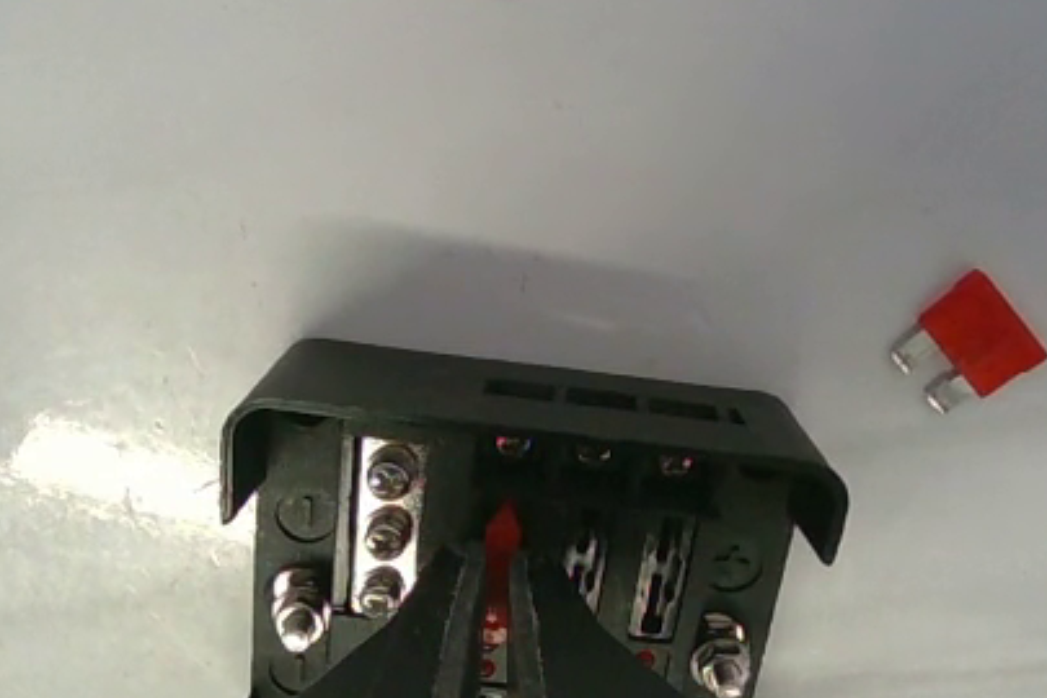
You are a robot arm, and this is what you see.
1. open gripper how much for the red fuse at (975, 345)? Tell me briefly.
My estimate is 16 mm.
